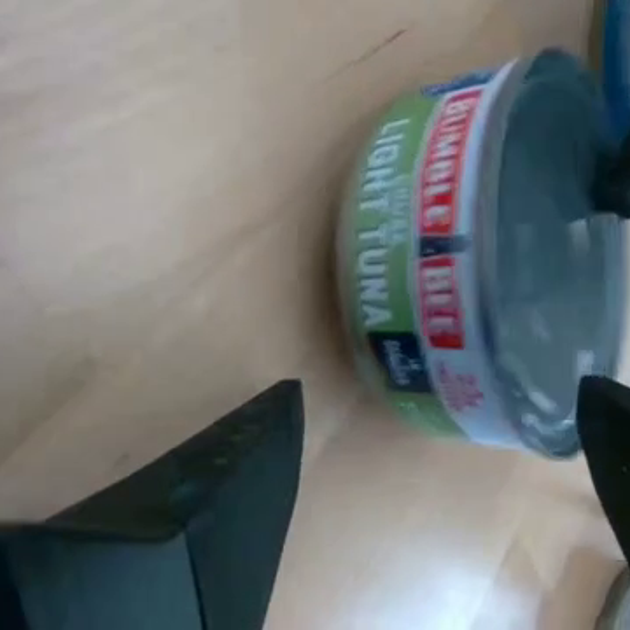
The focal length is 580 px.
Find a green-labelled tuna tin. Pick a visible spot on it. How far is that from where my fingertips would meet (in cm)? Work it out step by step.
Where the fingertips would meet: pixel (441, 414), depth ~ 10.9 cm
Green-labelled tuna tin: pixel (483, 282), depth ~ 10.3 cm
Forward = object depth - fingertip depth = 10.3 - 10.9 = -0.6 cm
Right of the fingertips ~ 0.7 cm
Down from the fingertips ~ -2.5 cm
Distance = sqrt(forward**2 + right**2 + down**2) = sqrt((-0.6)**2 + 0.7**2 + (-2.5)**2) = 2.7 cm
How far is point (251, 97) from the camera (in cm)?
11.1
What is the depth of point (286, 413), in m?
0.097
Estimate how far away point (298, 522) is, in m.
0.128
